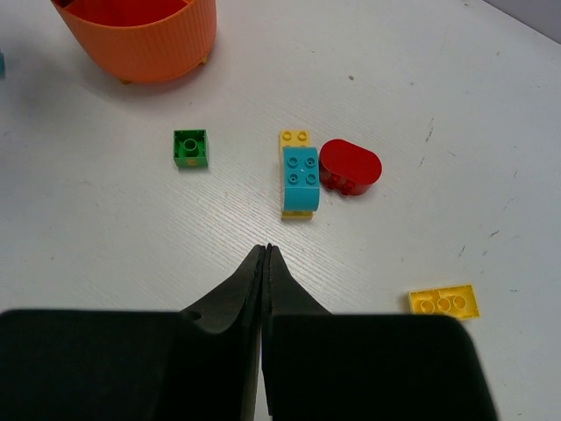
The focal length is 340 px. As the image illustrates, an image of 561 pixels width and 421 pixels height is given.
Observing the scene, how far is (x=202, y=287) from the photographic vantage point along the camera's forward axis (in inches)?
12.73

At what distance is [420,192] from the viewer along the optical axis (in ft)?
1.21

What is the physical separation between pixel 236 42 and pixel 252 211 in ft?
0.69

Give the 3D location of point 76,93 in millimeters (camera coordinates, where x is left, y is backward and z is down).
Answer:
(221, -369, -133)

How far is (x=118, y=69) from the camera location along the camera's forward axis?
336 mm

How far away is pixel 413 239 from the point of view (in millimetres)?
354

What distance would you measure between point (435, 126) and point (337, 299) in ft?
0.76

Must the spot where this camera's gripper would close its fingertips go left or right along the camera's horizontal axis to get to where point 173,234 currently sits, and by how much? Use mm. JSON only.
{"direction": "left", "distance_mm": 98}

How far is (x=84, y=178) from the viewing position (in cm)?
34.3

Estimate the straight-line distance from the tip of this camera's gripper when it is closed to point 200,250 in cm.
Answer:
19.8

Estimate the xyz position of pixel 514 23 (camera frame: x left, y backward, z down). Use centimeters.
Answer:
(-30.7, -44.7, -25.3)

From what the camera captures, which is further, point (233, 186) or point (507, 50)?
point (507, 50)

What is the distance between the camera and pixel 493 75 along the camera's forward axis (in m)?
0.42

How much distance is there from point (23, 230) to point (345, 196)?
12.54 inches

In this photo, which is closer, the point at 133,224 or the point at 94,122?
the point at 133,224

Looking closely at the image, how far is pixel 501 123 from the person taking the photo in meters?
0.40

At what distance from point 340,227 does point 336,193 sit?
1.45 inches

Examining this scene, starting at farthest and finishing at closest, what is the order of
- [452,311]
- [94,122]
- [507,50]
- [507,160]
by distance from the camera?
[507,50], [507,160], [94,122], [452,311]

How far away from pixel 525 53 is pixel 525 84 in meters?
0.05

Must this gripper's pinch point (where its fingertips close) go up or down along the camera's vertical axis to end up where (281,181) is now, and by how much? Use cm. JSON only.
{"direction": "up", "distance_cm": 5.1}

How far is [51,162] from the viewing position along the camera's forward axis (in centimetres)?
34.5

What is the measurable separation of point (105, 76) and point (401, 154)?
33.9 cm

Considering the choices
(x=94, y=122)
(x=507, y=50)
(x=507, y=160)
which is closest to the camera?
(x=94, y=122)

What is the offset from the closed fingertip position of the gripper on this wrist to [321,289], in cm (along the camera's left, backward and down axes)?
(-4.5, -18.2, 5.5)

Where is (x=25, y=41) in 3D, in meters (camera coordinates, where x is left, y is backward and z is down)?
(0.286, -0.381, -0.195)

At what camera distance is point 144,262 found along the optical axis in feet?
1.07
